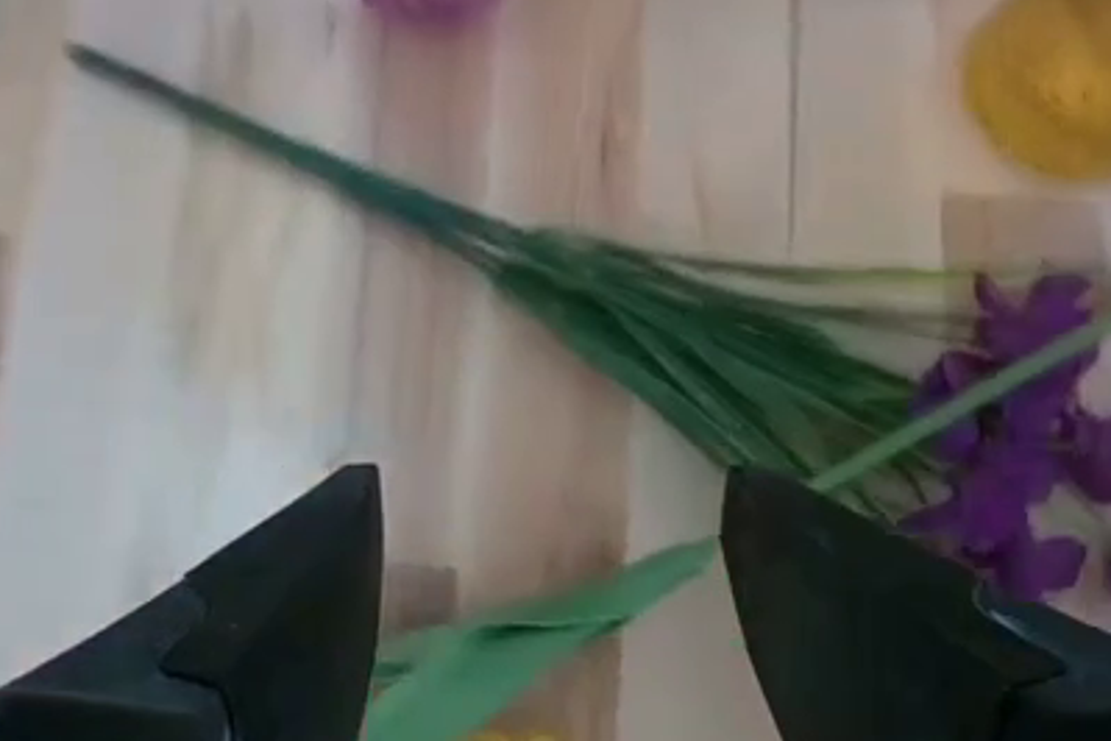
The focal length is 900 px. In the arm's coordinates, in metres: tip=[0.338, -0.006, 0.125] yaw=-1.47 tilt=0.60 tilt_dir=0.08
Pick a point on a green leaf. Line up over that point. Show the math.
Green leaf: at (491, 661)
Going straight down, the gripper lands at: (507, 553)
Error right in the picture: about -0.005 m
Error up in the picture: about -0.027 m
Picture right, in the arm's axes = (cos(yaw), sin(yaw)) = (cos(-1.47), sin(-1.47)) = (0.101, -0.995)
Picture up, in the arm's axes = (-sin(yaw), cos(yaw)) = (0.995, 0.101)
Move = error right * picture right + error up * picture up = -0.005 * (0.101, -0.995) + (-0.027) * (0.995, 0.101) = (-0.027, 0.002) m
Target = tip + move = (0.338, -0.006) + (-0.027, 0.002) = (0.311, -0.004) m
Distance to move = sqrt((-0.027)^2 + 0.002^2) = 0.027 m
Lined up before the move (within 0.02 m)? 0.027 >= 0.02, so no
